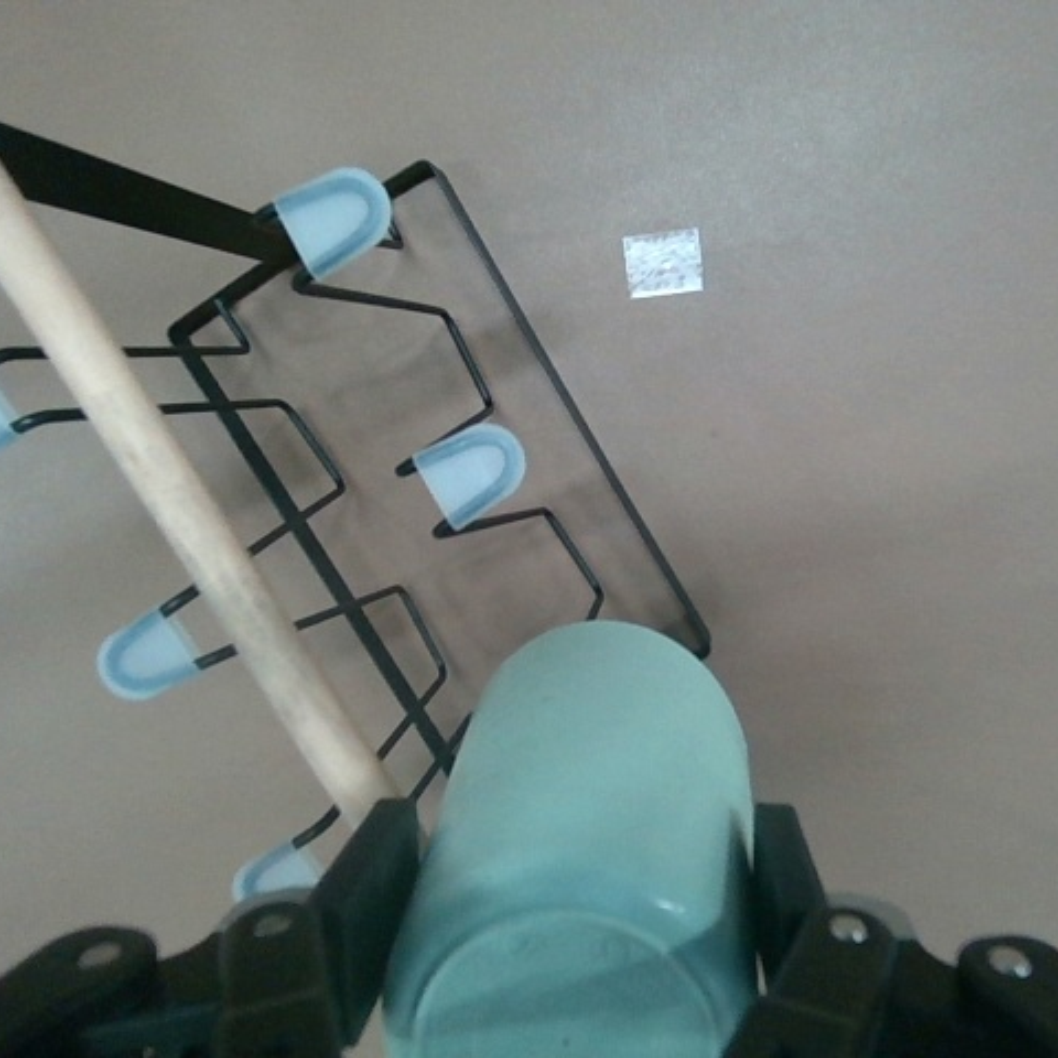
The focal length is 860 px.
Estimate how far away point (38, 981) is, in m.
0.101
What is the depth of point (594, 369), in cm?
34.8
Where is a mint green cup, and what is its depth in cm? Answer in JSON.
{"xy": [587, 818], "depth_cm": 13.0}
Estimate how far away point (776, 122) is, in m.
0.326
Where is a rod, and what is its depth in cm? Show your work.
Pixel: (159, 463)
Edge pixels: (133, 490), (186, 455)
Span in the image = sqrt((186 - 133)**2 + (490 - 455)**2) = 64 px
Real span ~ 1.3 cm
Distance from the camera = focal length * real span / span in the image = 860 * 1.3 / 64 = 17.5 cm
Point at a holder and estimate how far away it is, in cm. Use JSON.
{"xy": [571, 406], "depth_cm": 35.1}
